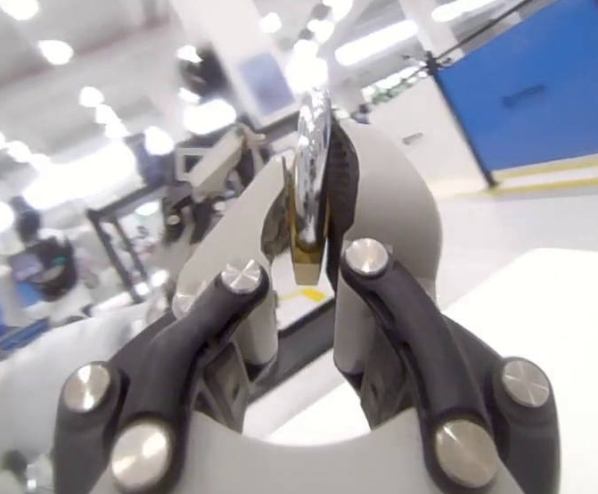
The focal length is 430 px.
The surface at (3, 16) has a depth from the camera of 3390 millimetres.
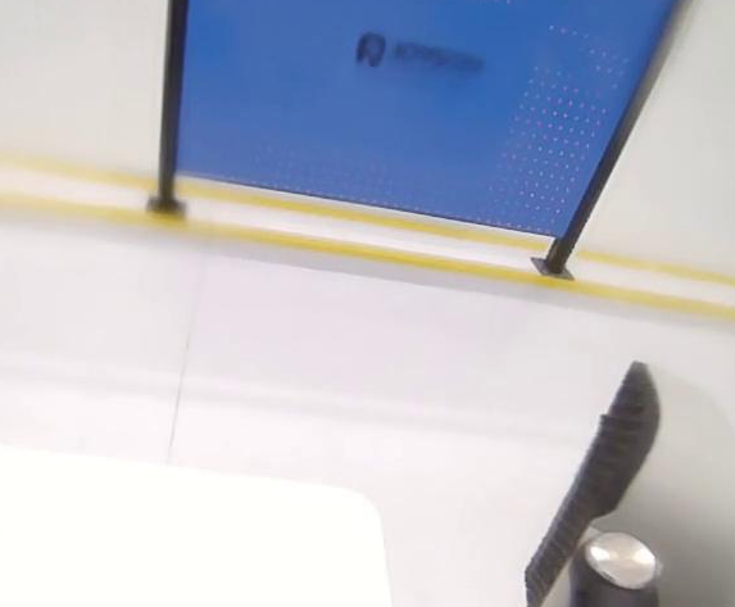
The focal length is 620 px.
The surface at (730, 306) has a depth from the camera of 2500 millimetres.
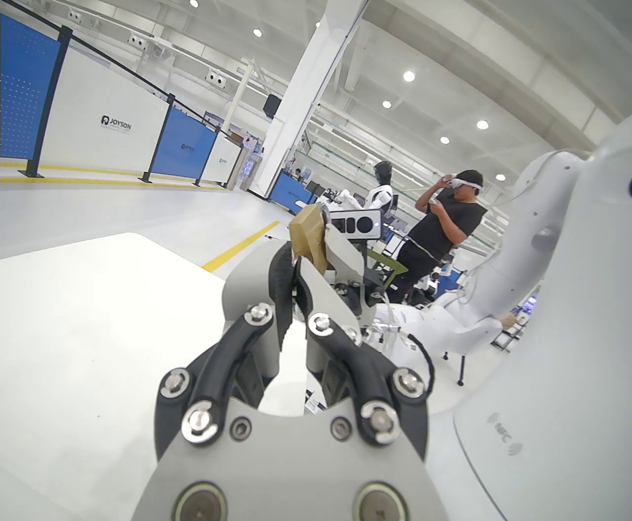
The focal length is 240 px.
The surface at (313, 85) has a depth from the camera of 3440 millimetres.
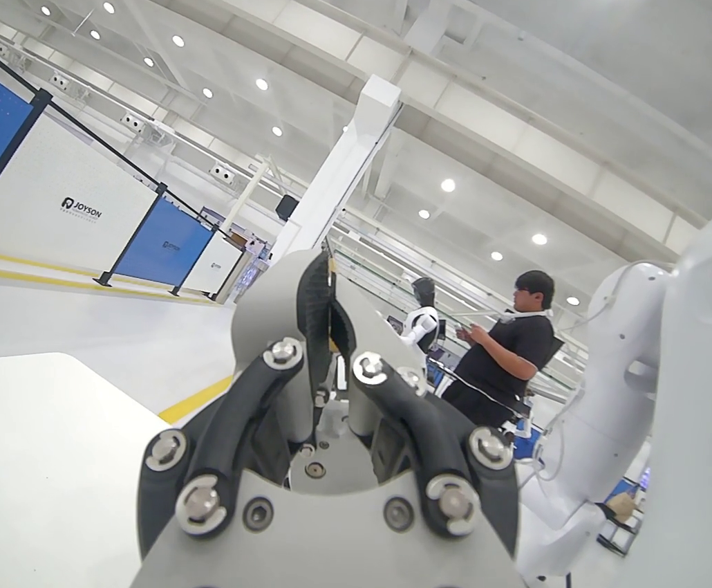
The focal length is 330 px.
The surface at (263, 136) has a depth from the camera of 6023 millimetres.
